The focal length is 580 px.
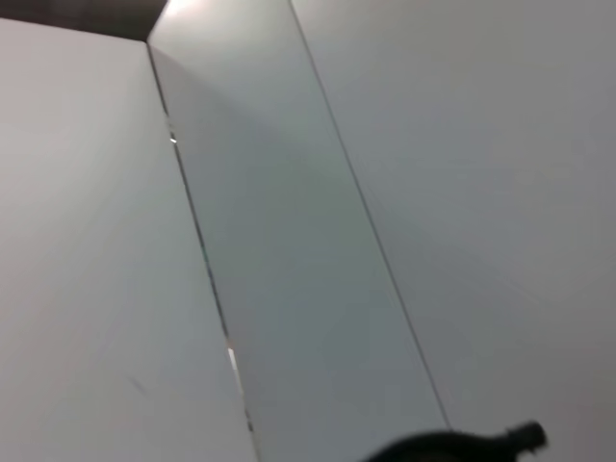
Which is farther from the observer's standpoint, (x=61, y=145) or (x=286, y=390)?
(x=61, y=145)

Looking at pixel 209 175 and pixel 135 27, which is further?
pixel 135 27

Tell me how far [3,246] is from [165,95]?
0.43 metres

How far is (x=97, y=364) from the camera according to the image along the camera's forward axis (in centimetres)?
85.6

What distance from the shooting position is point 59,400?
0.81m

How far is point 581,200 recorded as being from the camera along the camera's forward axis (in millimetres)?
513

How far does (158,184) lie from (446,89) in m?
0.59

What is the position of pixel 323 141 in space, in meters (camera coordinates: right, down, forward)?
(0.012, -0.122, 0.776)

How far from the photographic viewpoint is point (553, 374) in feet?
1.76

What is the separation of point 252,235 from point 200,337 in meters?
0.19

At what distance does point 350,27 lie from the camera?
73.4 cm

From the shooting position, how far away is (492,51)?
58.0 cm

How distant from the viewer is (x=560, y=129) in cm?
52.7

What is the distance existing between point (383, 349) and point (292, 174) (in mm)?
284

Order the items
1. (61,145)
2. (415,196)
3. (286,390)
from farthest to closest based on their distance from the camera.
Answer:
1. (61,145)
2. (286,390)
3. (415,196)

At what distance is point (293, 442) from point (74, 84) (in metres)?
0.72

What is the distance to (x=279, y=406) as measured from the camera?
863 mm

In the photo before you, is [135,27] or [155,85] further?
[135,27]

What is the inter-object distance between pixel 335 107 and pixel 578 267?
371 mm

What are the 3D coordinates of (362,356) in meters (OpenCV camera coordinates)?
(0.060, 0.155, 0.727)

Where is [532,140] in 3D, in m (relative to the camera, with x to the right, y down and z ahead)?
(0.203, -0.086, 0.547)

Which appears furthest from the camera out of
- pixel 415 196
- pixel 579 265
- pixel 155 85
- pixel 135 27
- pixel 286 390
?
pixel 135 27

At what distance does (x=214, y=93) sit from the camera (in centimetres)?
99.2
